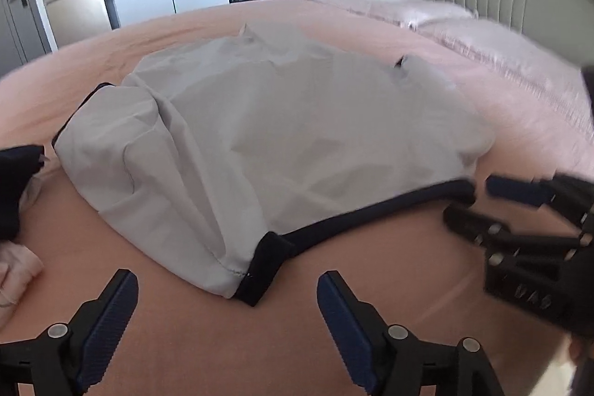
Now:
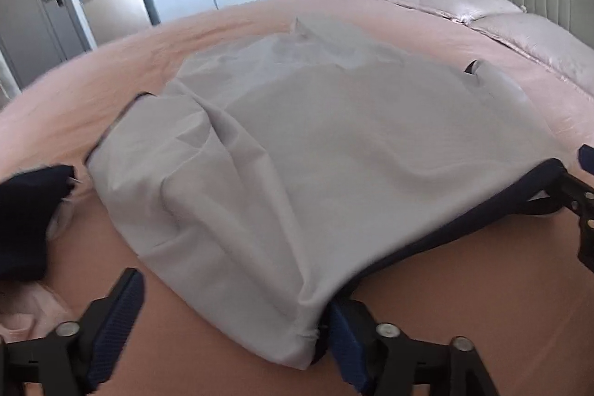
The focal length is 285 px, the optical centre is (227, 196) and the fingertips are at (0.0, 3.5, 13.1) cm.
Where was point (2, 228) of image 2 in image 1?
out of view
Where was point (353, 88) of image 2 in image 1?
[281, 80]
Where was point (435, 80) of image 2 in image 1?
[361, 73]
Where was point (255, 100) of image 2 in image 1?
[196, 91]
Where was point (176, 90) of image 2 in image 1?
[132, 82]
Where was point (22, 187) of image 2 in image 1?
[1, 159]
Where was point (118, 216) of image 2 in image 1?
[82, 182]
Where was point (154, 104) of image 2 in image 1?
[114, 92]
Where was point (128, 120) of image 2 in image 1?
[92, 104]
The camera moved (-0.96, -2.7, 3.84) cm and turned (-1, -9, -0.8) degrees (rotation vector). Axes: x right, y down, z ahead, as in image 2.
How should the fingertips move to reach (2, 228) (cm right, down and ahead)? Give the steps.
In image 1: out of view, so can't triangulate
Depth by eye ≈ 14.4 cm
Right of the camera ≈ -14.9 cm
Down from the camera ≈ 2.1 cm
From the fingertips = (right, down, depth) - fingertips = (-14.9, 2.1, 14.4) - (0.0, 3.5, 13.1) = (-14.9, -1.4, 1.3) cm
Would the fingertips close on that exact spot? no
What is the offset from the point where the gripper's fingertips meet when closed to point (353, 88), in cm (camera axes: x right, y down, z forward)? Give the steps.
In image 1: (281, 80)
Lens distortion: too large to triangulate
Depth by eye ≈ 18.8 cm
Right of the camera ≈ 9.5 cm
Down from the camera ≈ -8.2 cm
From the fingertips = (right, down, depth) - fingertips = (9.5, -8.2, 18.8) - (0.0, 3.5, 13.1) = (9.5, -11.7, 5.7) cm
Would the fingertips close on that exact spot? no
